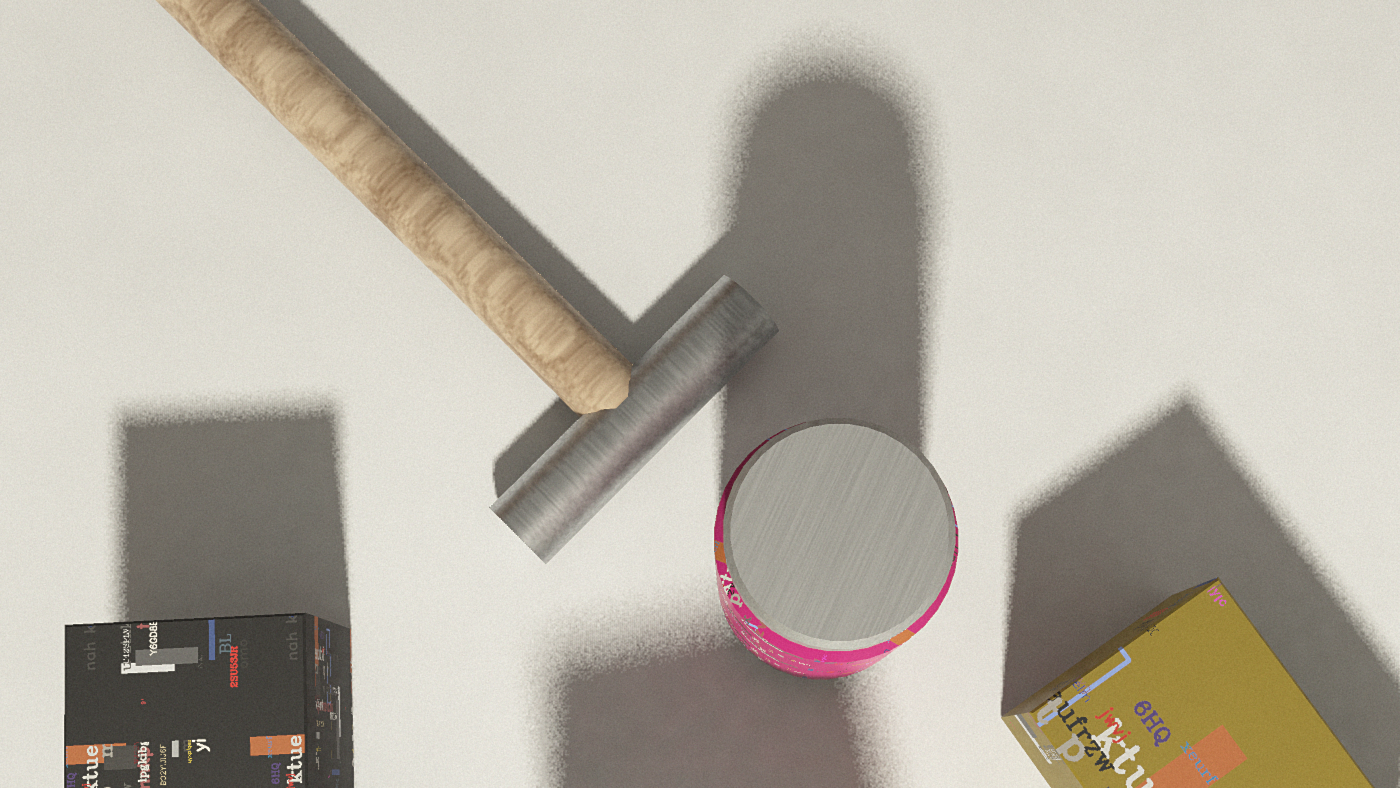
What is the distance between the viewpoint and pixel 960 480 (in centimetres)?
71.1

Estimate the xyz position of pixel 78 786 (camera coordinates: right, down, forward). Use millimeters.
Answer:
(-183, 116, 621)

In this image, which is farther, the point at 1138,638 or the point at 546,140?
the point at 546,140

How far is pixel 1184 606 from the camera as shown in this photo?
2.076ft

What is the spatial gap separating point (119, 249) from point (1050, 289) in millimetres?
321

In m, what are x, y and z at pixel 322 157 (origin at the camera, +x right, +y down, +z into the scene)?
(-0.128, -0.080, 0.715)

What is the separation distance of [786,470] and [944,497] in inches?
1.70

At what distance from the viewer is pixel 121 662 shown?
62.7 centimetres

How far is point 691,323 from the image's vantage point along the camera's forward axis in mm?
697

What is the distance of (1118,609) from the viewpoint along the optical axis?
0.702 m

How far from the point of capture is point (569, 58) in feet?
2.424

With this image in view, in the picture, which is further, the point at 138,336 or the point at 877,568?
the point at 138,336

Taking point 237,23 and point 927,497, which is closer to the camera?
point 927,497

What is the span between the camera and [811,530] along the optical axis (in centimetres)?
56.7

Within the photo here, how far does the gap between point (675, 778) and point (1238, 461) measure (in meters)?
0.217

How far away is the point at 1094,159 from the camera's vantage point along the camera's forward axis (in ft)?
2.393

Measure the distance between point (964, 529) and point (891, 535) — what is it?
0.146 meters

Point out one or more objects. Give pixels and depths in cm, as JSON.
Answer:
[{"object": "jar", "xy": [833, 547], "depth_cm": 56.6}]
